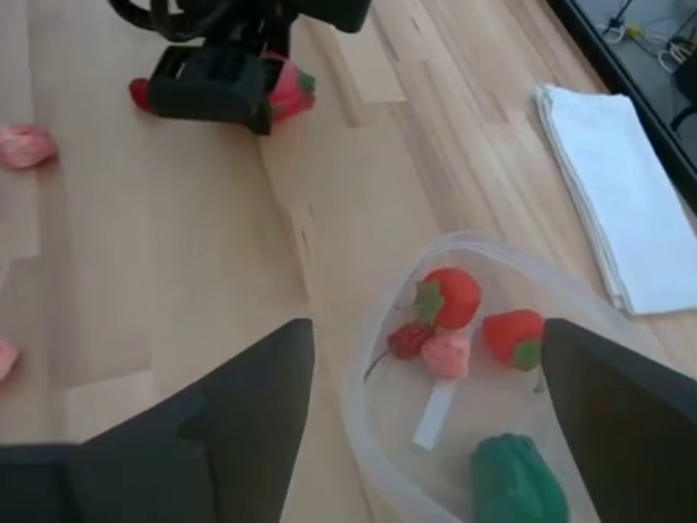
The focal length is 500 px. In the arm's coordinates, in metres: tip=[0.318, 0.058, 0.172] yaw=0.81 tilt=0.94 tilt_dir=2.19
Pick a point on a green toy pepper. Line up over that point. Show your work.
Green toy pepper: pixel (520, 497)
Going straight down, the gripper lands at: (317, 463)
Offset right in the picture ≈ 0.095 m
Offset up in the picture ≈ -0.017 m
Picture right, in the arm's axes = (cos(yaw), sin(yaw)) = (cos(0.81), sin(0.81)) = (0.689, 0.724)
Picture up, in the arm's axes = (-sin(yaw), cos(yaw)) = (-0.724, 0.689)
Move = offset right × picture right + offset up × picture up = 0.095 × (0.689, 0.724) + (-0.017) × (-0.724, 0.689) = (0.078, 0.057) m
New position = tip + move = (0.318, 0.058) + (0.078, 0.057) = (0.396, 0.115) m
Length of the move = √(0.078² + 0.057²) = 0.097 m
Lined up to begin with (within 0.02 m)? 0.097 ≥ 0.02, so no
